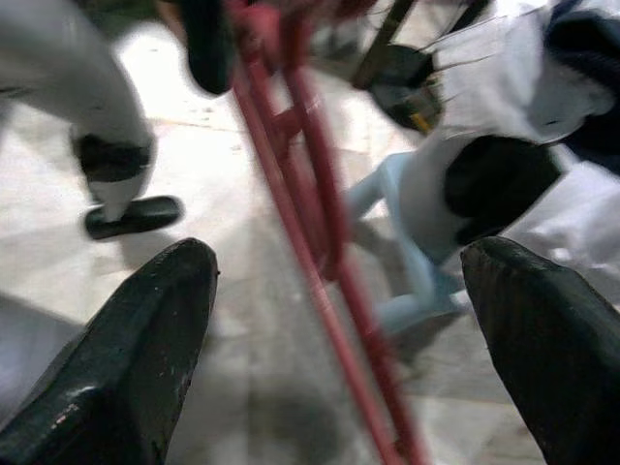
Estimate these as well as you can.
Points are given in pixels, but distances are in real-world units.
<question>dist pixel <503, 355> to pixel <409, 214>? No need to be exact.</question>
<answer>0.56 m.</answer>
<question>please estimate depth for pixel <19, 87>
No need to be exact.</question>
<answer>0.32 m.</answer>
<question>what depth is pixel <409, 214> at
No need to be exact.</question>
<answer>0.63 m.</answer>
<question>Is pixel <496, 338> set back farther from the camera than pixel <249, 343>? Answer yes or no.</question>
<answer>No.</answer>
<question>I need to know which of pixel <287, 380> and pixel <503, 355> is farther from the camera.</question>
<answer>Pixel <287, 380>.</answer>
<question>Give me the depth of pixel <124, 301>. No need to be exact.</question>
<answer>0.07 m.</answer>
